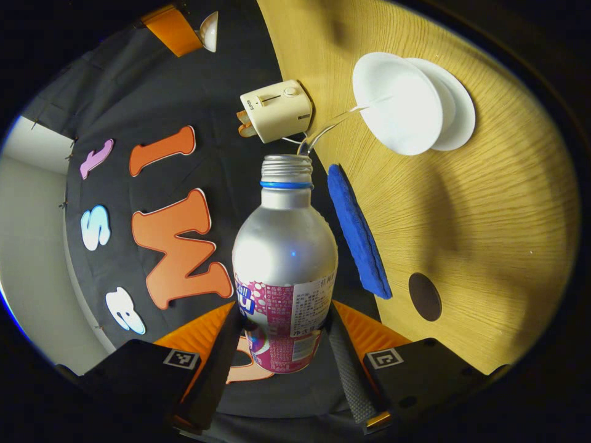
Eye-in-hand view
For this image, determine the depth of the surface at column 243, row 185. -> Approximately 56.2 cm
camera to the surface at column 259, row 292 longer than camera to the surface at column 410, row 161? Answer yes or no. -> No
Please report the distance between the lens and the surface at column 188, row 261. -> Approximately 50.1 cm
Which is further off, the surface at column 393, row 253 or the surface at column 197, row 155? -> The surface at column 197, row 155
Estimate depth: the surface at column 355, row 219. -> Approximately 42.8 cm
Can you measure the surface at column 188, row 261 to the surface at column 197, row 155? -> Approximately 38.8 cm
